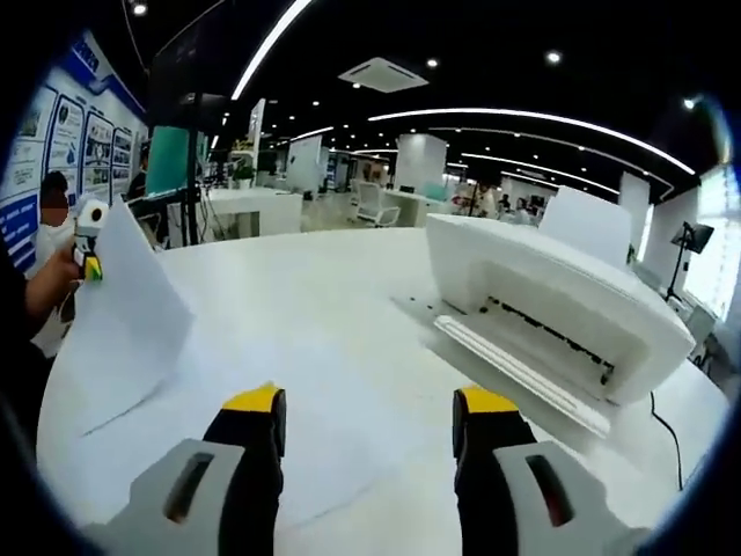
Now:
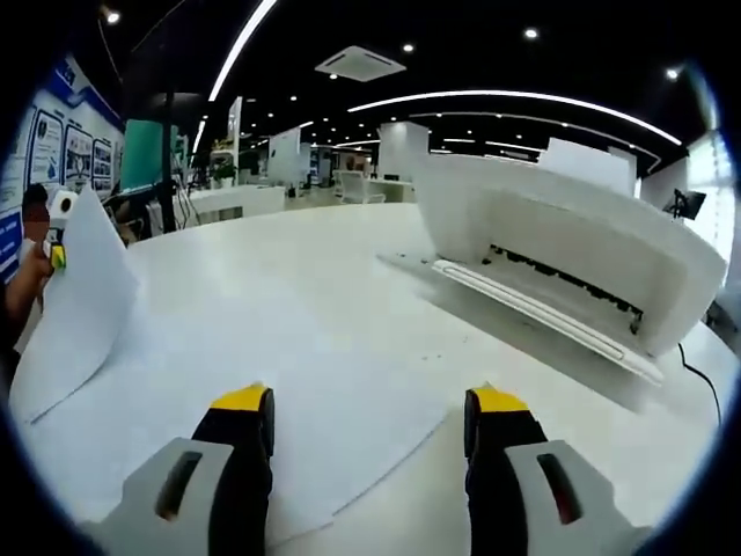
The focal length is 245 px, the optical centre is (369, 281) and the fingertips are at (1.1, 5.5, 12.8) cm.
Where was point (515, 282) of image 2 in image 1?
[505, 335]
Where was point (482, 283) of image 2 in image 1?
[475, 343]
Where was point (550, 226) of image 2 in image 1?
[539, 291]
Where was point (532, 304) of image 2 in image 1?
[513, 364]
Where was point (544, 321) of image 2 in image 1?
[519, 380]
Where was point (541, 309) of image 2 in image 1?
[519, 370]
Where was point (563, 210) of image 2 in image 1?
[548, 285]
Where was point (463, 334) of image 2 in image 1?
[456, 383]
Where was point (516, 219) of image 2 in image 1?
[511, 281]
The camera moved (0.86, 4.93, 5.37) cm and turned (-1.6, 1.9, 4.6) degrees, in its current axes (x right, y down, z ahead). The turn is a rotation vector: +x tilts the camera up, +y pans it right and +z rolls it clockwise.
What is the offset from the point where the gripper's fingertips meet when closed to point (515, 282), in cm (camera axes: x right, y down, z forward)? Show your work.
Match in image 1: (505, 335)
Lens distortion: too large to triangulate
Depth by eye ≈ 26.0 cm
Right of the camera ≈ 17.9 cm
Down from the camera ≈ 0.0 cm
Offset = (right, down, depth) − fingertips = (17.9, 0.0, 26.0) − (1.1, 5.5, 12.8) = (16.8, -5.5, 13.2) cm
Would the fingertips close on that exact spot? no
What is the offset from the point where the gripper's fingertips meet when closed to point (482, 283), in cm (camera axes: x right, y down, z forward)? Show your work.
Match in image 1: (475, 343)
Lens distortion: too large to triangulate
Depth by eye ≈ 20.9 cm
Right of the camera ≈ 10.4 cm
Down from the camera ≈ 0.1 cm
Offset = (right, down, depth) − fingertips = (10.4, 0.1, 20.9) − (1.1, 5.5, 12.8) = (9.3, -5.4, 8.1) cm
Would the fingertips close on that exact spot? no
